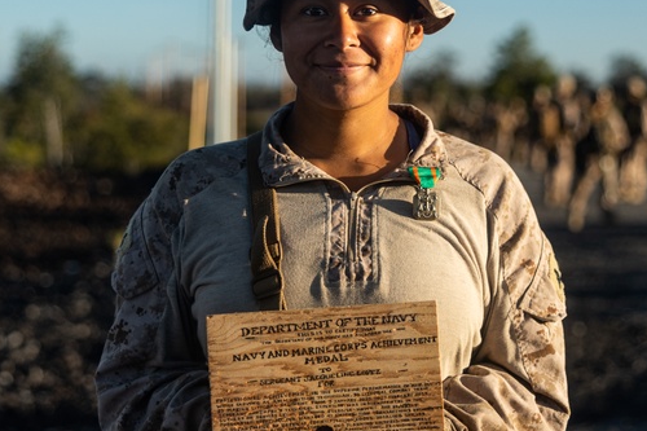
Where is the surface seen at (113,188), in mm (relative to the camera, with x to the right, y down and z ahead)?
(-4134, -533, 21805)

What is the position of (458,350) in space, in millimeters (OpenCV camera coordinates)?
(261, 259, 2125)

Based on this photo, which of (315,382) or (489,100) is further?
(489,100)

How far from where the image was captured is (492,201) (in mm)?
2204

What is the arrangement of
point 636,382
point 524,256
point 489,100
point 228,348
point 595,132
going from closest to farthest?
point 228,348 → point 524,256 → point 636,382 → point 595,132 → point 489,100

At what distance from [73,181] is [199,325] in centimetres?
2148

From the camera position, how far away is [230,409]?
1.85 m

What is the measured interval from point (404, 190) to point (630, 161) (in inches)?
719

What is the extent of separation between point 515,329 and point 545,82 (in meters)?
59.3

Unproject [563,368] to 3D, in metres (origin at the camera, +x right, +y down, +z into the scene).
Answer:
(0.47, 0.30, 2.15)

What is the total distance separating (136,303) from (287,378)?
0.44m

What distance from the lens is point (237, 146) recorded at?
7.48 feet

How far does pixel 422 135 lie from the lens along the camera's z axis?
7.47 feet

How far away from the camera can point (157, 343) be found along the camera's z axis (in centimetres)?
213

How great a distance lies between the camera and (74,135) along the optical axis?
30.4 metres

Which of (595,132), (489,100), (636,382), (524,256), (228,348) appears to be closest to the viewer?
(228,348)

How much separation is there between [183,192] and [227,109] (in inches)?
637

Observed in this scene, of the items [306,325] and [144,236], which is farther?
[144,236]

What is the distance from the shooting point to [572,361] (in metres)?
8.69

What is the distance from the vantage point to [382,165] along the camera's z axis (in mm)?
2219

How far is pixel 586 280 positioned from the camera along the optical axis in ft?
39.0

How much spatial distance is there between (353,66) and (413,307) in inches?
20.5
